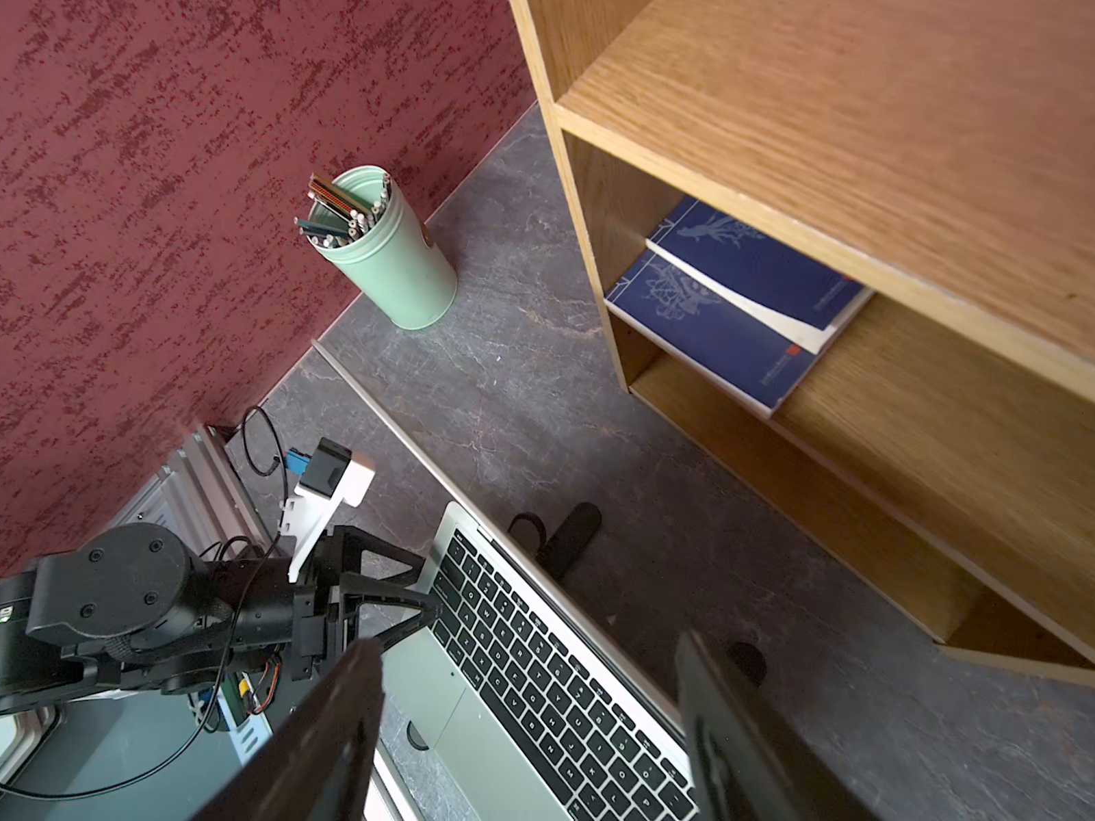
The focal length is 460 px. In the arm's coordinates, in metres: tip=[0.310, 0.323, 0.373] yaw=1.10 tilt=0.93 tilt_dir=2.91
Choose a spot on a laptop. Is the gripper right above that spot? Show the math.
Laptop: pixel (525, 702)
Spot straight below the gripper: (649, 638)
Gap right in the image ≈ -0.090 m
Gap up in the image ≈ -0.041 m
Image right, in the arm's axes = (cos(yaw), sin(yaw)) = (cos(1.10), sin(1.10)) = (0.454, 0.891)
Image up, in the arm's axes = (-sin(yaw), cos(yaw)) = (-0.891, 0.454)
Move = gap right × image right + gap up × image up = -0.090 × (0.454, 0.891) + (-0.041) × (-0.891, 0.454) = (-0.004, -0.099) m
Target = tip + move = (0.310, 0.323) + (-0.004, -0.099) = (0.306, 0.224) m
Distance to move = √((-0.004)² + (-0.099)²) = 0.099 m
Lined up (within 0.02 m)? 0.099 ≥ 0.02, so no
